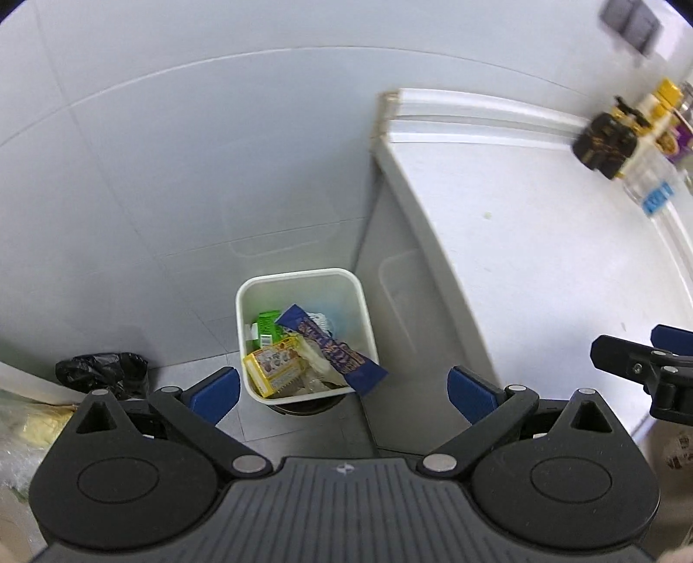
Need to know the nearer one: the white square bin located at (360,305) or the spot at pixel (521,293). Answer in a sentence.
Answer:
Pretty sure it's the spot at pixel (521,293).
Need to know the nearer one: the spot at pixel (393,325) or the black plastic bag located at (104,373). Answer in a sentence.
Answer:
Pretty sure it's the spot at pixel (393,325).
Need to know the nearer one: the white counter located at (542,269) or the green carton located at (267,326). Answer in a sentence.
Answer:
Pretty sure it's the white counter.
